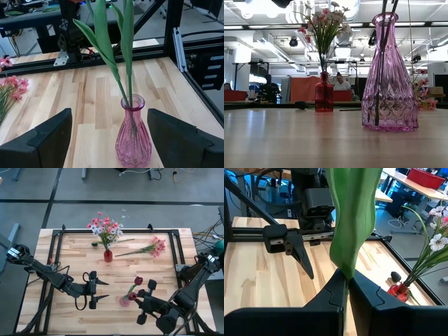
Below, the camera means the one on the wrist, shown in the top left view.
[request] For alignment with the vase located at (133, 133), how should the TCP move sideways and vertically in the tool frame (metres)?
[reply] right 0.049 m and down 0.103 m
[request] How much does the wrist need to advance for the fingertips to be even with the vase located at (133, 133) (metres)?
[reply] 0.119 m
